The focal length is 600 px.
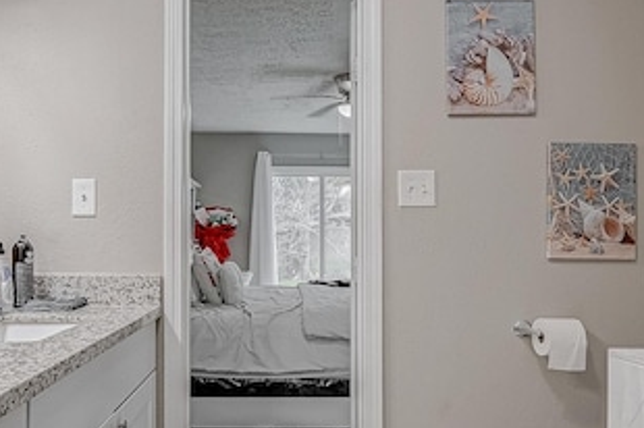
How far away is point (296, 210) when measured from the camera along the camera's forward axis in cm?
667

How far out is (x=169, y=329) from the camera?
1.89 meters

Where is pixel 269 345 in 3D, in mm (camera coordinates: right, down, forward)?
(-272, 661, 2958)

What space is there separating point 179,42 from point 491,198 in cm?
113

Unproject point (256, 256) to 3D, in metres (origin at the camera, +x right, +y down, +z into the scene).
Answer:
(-0.72, 0.47, 6.39)

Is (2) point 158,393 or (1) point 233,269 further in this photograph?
(1) point 233,269

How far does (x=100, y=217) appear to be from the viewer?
74.7 inches

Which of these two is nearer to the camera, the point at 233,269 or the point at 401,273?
the point at 401,273

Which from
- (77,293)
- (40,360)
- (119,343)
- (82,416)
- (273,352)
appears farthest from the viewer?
(273,352)

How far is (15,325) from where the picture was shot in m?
1.53

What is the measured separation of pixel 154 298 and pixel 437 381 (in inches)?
37.5

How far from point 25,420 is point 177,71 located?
1286 millimetres

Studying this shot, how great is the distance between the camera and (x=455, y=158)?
6.55 feet

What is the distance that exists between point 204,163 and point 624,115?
494cm

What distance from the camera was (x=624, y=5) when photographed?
6.79 ft

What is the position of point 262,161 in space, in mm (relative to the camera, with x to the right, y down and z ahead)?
(-656, -560, 6435)

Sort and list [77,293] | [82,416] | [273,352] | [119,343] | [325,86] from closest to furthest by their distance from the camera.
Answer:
[82,416] < [119,343] < [77,293] < [273,352] < [325,86]

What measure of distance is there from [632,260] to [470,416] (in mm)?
741

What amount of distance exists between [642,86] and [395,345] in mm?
1184

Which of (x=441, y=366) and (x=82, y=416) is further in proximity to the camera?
(x=441, y=366)

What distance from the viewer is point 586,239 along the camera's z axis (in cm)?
202

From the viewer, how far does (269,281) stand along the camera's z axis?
250 inches

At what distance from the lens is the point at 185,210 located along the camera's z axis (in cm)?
192
